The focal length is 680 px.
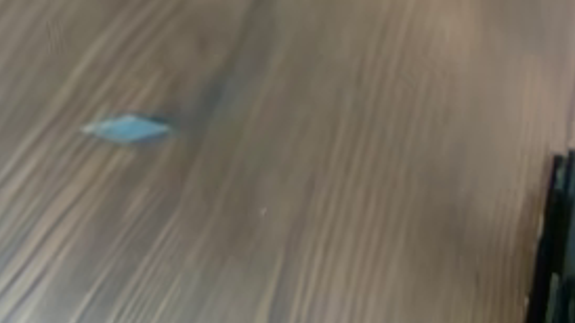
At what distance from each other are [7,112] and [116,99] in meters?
0.065

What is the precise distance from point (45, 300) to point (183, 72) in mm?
166

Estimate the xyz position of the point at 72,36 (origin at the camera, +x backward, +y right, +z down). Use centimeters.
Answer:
(-38.0, -12.4, -7.2)

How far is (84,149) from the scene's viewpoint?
36.2cm

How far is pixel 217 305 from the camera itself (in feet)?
1.255

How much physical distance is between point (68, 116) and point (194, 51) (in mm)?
100

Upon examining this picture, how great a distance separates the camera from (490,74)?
1.995 ft

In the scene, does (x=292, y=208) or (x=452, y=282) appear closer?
(x=292, y=208)

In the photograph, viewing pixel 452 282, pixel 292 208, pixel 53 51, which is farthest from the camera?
pixel 452 282

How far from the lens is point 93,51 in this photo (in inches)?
15.18

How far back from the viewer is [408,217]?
1.623ft

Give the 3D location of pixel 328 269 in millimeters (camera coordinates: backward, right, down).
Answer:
(-437, 24, 68)

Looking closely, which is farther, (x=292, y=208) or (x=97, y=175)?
(x=292, y=208)

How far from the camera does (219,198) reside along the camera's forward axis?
405 mm

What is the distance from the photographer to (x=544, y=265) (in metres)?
0.552

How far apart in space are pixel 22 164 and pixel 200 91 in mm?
126

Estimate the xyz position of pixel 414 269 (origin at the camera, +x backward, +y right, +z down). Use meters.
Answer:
(-0.482, 0.084, 0.074)

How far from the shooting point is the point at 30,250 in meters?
0.328

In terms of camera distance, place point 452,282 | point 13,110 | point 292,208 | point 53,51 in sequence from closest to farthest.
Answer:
1. point 13,110
2. point 53,51
3. point 292,208
4. point 452,282

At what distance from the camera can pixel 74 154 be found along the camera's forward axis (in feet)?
1.176

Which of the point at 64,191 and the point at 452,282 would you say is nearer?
the point at 64,191

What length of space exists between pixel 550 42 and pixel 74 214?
1.667 ft

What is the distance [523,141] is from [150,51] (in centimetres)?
34.3
